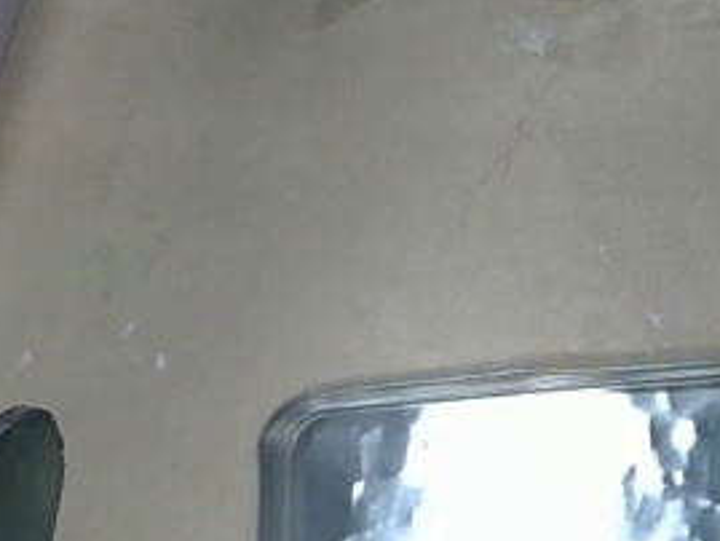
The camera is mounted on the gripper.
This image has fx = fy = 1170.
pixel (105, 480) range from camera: 45.4 cm.
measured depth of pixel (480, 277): 38.7 cm.
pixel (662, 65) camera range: 36.7 cm.
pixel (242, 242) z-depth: 44.0 cm.
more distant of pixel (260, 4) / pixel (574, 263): Pixel (260, 4).
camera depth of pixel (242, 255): 43.9 cm.
